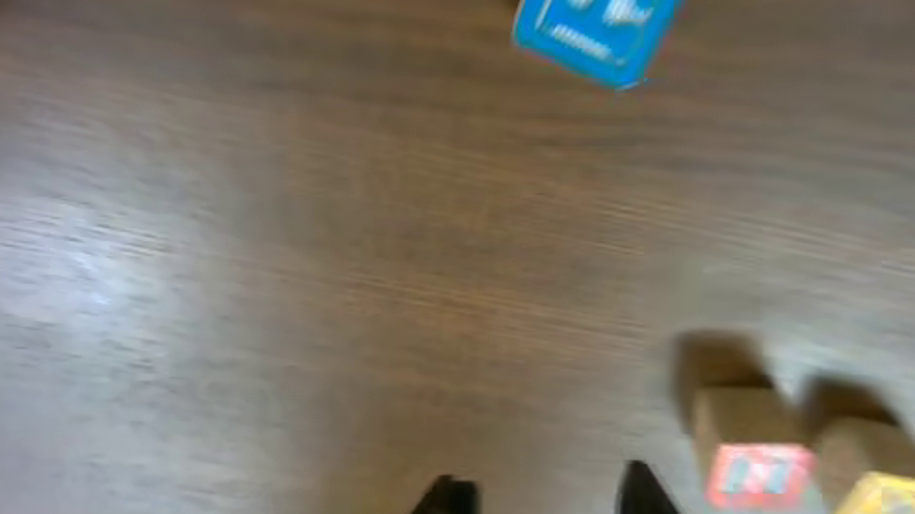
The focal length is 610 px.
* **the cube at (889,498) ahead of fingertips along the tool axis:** 8.8 centimetres
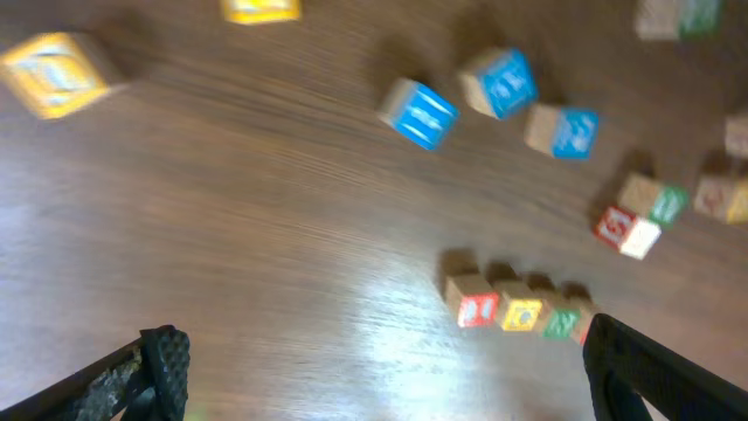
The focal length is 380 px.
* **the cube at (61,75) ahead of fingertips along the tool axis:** 11.8 centimetres
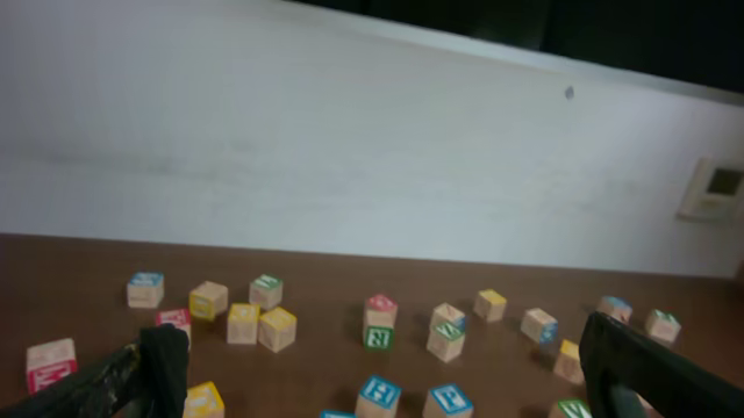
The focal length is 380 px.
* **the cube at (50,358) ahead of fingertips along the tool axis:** 15.8 centimetres
